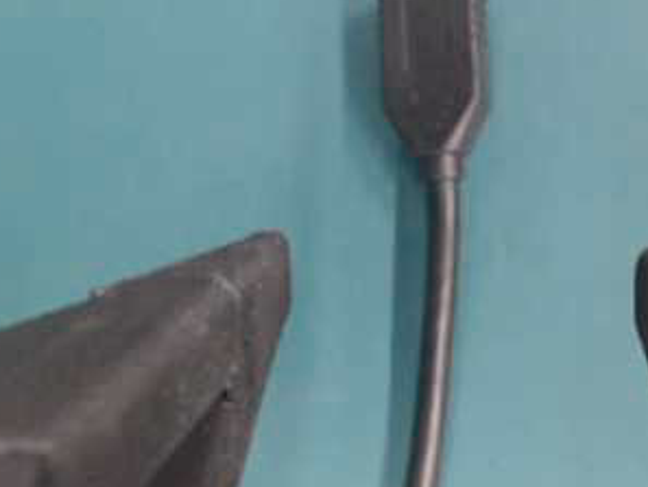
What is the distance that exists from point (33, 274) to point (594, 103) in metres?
0.097

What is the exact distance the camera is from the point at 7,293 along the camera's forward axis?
234mm

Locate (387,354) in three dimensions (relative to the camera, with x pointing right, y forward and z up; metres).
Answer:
(0.010, 0.228, -0.018)

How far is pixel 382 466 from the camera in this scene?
0.227 meters

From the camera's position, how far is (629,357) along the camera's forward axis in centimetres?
22.4

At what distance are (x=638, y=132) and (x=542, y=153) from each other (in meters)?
0.016

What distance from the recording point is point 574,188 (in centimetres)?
22.8

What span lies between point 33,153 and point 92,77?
0.016 metres

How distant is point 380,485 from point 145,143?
0.225 feet

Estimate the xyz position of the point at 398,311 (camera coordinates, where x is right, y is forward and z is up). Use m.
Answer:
(0.012, 0.228, -0.011)

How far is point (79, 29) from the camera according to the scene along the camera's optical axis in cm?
23.7

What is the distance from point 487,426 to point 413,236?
0.109 feet

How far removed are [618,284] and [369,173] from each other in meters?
0.045

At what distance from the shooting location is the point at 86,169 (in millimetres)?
235

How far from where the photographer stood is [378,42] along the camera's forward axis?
23.2 cm

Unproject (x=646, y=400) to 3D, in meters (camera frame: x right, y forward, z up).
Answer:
(0.052, 0.224, -0.026)

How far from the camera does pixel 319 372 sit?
229mm

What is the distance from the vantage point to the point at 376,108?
0.231m
